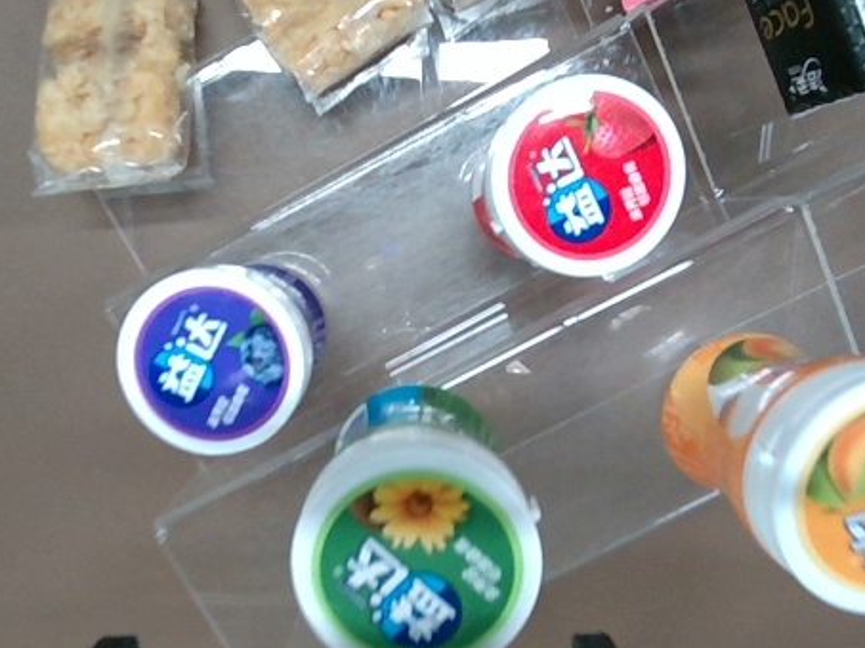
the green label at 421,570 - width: 4 centimetres
